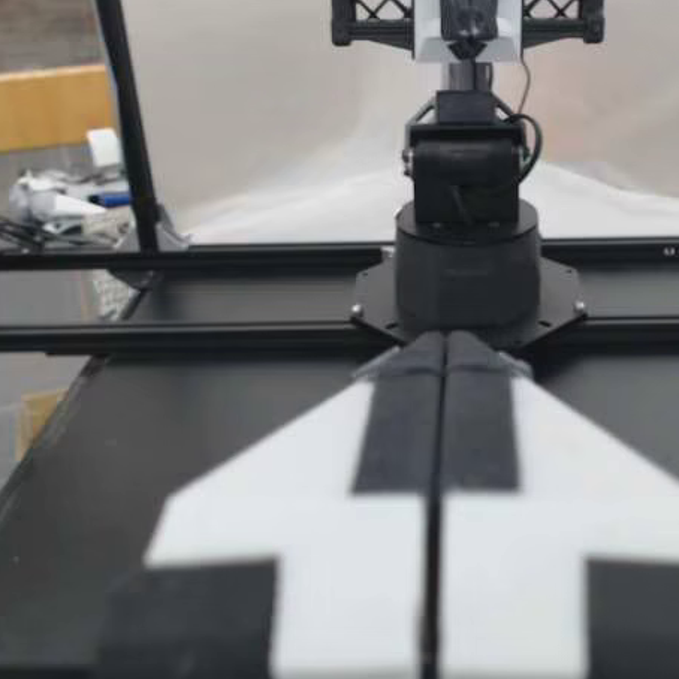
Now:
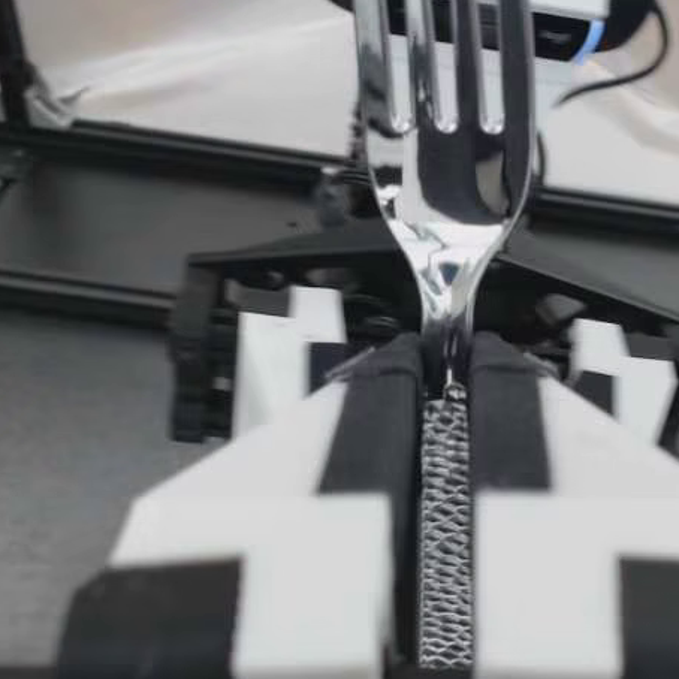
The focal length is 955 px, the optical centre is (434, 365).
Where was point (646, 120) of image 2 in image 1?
[627, 201]
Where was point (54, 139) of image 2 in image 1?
[175, 261]
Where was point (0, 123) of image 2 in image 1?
[136, 253]
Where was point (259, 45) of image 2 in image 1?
[320, 194]
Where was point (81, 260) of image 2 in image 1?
[207, 320]
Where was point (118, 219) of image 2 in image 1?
[231, 296]
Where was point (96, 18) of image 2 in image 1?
[202, 174]
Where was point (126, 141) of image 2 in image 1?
[230, 252]
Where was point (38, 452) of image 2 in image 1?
[192, 418]
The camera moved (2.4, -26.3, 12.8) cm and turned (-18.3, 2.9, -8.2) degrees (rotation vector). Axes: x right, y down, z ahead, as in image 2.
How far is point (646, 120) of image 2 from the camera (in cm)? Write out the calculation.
In image 1: (627, 201)
Lens distortion: small
Without the rotation = (627, 201) rotated by (18.3, -2.9, 8.2) degrees = (642, -108)
Shift in y = -108 - 120 = -228 px
Pixels from centre = -108 - 365 = -473 px
Depth = (focal length × move down - pixels from centre × move ahead) / shift = (955 × (-26.3) - (-473) × 12.8) / (-228) = (-25116.5 - (-6054.4)) / (-228) = -19062.1 / (-228) = 83.6 cm
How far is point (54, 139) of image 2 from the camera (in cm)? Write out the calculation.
In image 1: (175, 261)
Lens distortion: small
Without the rotation = (175, 261) rotated by (18.3, -2.9, 8.2) degrees = (136, -120)
Shift in y = -120 - 139 = -259 px
Pixels from centre = -120 - 365 = -485 px
Depth = (focal length × move down - pixels from centre × move ahead) / shift = (955 × (-26.3) - (-485) × 12.8) / (-259) = (-25116.5 - (-6208)) / (-259) = -18908.5 / (-259) = 73.0 cm
